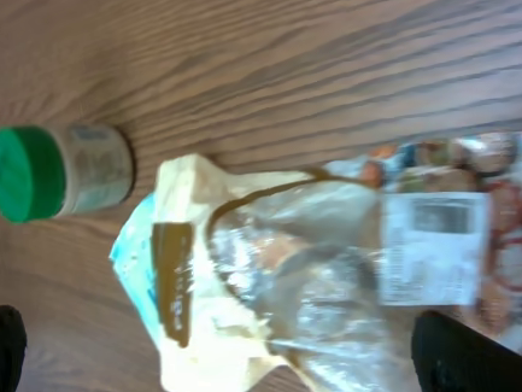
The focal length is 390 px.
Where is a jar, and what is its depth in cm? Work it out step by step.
Location: (59, 169)
Edges: (55, 128), (65, 213)
Size in the image = √((65 − 55)² + (213 − 128)²) = 86 px
Actual size ≈ 5.9 cm
Distance = focal length × actual size / size in the image = 390 × 5.9 / 86 = 26.8 cm
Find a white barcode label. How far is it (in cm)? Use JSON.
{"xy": [435, 222], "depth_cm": 17.5}
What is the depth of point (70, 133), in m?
0.274
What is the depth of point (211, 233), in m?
0.229
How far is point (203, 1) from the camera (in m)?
0.249
